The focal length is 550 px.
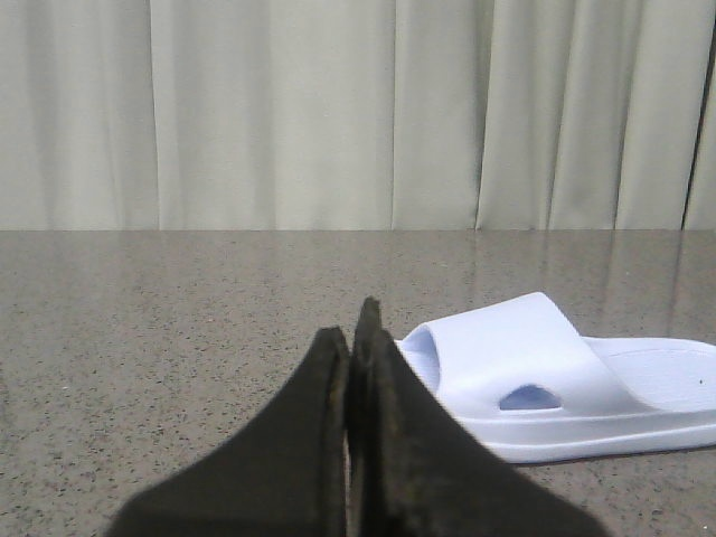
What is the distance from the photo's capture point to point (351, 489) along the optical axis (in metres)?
0.102

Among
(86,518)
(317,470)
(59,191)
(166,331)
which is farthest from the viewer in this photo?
(59,191)

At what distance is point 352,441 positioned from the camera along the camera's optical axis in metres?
0.104

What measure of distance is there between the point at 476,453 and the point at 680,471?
0.854ft

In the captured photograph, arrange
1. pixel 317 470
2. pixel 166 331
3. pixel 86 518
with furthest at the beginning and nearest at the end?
1. pixel 166 331
2. pixel 86 518
3. pixel 317 470

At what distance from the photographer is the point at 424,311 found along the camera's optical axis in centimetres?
47.6

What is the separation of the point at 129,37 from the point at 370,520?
729mm

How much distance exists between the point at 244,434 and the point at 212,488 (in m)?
0.015

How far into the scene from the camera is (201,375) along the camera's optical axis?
364 mm

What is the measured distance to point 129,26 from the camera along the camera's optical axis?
67.7 centimetres

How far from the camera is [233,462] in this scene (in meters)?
0.067

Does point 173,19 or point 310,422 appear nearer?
point 310,422

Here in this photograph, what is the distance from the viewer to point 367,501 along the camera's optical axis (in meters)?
0.082

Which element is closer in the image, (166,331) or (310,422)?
(310,422)

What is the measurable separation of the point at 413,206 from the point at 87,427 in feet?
1.721

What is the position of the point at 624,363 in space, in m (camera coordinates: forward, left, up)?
(0.339, -0.163, -0.073)

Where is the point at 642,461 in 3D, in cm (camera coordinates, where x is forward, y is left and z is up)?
(28.1, -14.4, -11.1)

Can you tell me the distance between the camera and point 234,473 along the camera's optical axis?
0.210ft

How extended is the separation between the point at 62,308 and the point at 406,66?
47.9 centimetres

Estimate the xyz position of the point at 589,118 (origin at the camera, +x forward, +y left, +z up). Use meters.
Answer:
(0.736, -0.306, 0.167)

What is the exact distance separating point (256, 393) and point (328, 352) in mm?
252

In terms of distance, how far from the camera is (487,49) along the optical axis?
70.6cm

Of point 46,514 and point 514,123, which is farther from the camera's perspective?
point 514,123
